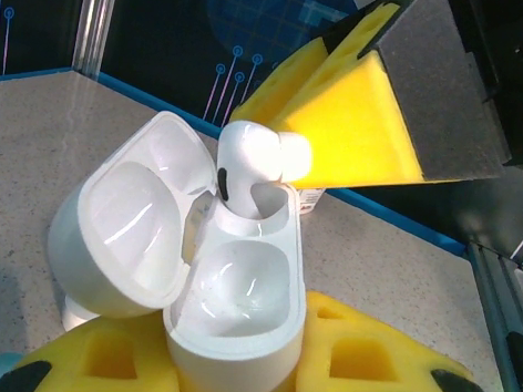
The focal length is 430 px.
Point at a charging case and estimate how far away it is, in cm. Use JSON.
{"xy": [146, 240], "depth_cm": 6.9}
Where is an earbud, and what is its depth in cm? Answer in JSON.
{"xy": [254, 154], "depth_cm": 9.8}
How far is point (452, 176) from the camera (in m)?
0.11
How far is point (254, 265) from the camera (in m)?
0.08
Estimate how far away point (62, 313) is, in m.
0.30
